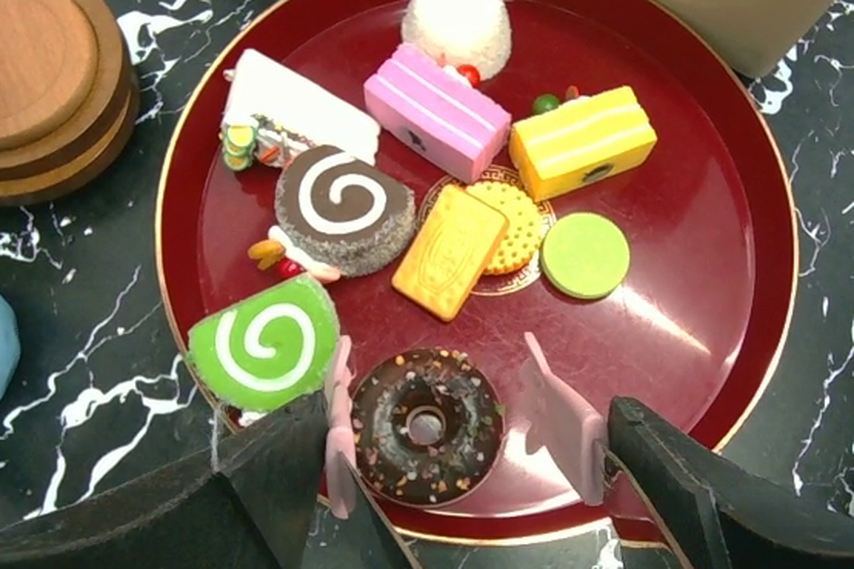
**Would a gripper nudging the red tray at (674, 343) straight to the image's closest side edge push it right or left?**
Right.

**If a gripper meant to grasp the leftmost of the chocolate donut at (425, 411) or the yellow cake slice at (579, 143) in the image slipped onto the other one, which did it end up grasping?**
The yellow cake slice.

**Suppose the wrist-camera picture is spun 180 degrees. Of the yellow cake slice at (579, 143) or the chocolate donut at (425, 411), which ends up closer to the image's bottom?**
The yellow cake slice.

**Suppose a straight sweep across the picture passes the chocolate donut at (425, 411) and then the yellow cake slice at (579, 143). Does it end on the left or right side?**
Right.

